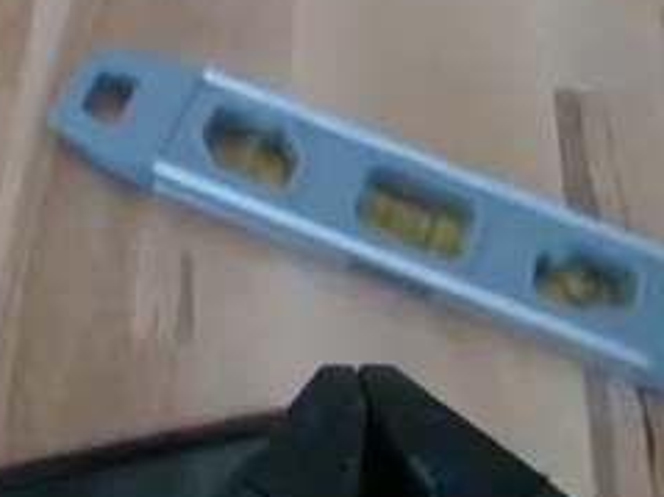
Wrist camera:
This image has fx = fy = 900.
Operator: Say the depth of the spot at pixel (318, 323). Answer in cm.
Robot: Close to 26.3 cm.
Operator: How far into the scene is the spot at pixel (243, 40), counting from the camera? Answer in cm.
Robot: Approximately 30.1 cm.
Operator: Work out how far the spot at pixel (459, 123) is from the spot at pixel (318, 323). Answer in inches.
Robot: Around 3.4 in.
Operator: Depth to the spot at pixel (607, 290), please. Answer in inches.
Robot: 10.7 in.
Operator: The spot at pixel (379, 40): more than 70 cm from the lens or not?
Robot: No.
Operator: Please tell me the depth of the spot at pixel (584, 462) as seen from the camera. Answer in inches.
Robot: Estimated at 10.2 in.
